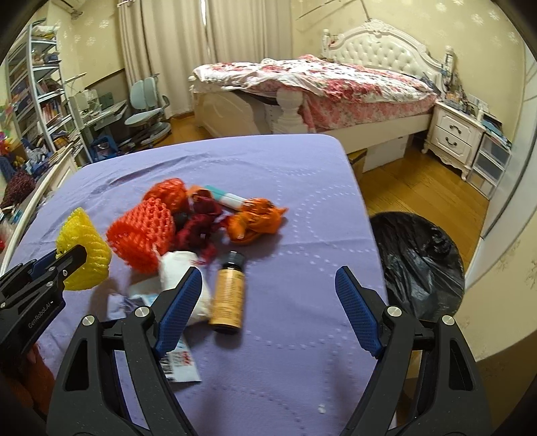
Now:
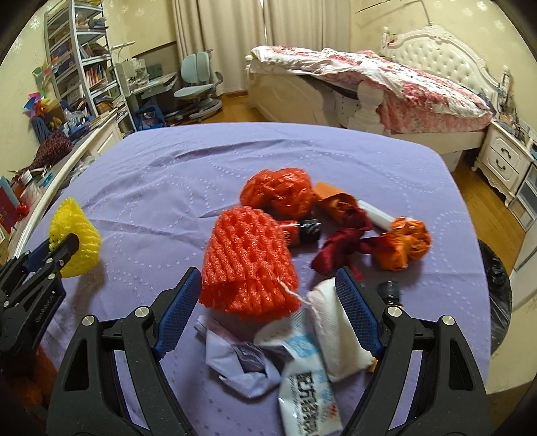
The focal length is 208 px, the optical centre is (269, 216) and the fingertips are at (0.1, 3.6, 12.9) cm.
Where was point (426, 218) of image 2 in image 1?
[296, 197]
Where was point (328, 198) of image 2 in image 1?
[192, 195]
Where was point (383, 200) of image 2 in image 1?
[254, 189]
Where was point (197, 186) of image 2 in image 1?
[120, 205]
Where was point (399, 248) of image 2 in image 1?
[235, 223]
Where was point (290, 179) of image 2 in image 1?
[163, 186]
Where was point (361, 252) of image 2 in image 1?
[218, 233]
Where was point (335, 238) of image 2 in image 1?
[187, 225]
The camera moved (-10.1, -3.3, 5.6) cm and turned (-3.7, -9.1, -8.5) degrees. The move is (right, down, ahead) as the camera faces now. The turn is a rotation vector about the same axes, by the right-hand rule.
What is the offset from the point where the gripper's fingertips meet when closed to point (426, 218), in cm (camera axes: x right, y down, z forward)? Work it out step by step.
Match in image 1: (296, 197)
Lens distortion: too large to triangulate
Estimated depth: about 18.6 cm
Right of the camera: about 17.7 cm
Down from the camera: about 0.2 cm
From the fingertips = (right, down, depth) - fingertips = (17.7, 0.2, 18.6) - (0.1, 3.6, 12.9) = (17.6, -3.4, 5.7) cm
Would closing now pinch that exact spot? no
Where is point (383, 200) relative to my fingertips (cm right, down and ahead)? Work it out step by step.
Match in image 1: (254, 189)
Lens distortion: too large to triangulate
Estimated depth: about 21.1 cm
Right of the camera: about 13.0 cm
Down from the camera: about -1.8 cm
From the fingertips = (right, down, depth) - fingertips = (13.0, -1.8, 21.1) - (0.1, 3.6, 12.9) = (12.9, -5.4, 8.2) cm
Would closing now pinch that exact spot? no
